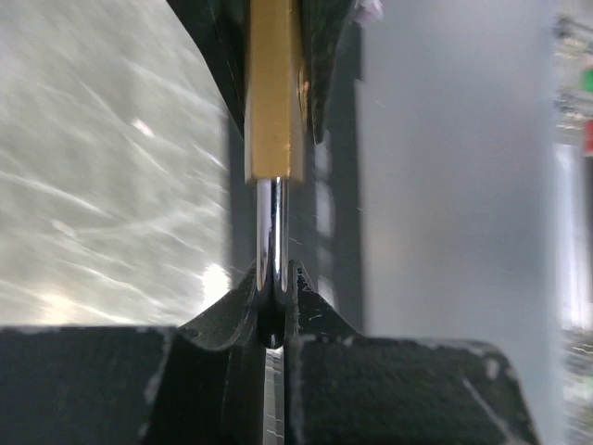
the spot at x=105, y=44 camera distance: 30.7 cm
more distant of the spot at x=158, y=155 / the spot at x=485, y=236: The spot at x=485, y=236
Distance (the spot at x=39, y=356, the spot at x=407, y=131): 45.5 cm
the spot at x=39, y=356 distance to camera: 3.3 cm
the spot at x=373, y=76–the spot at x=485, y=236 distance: 26.8 cm
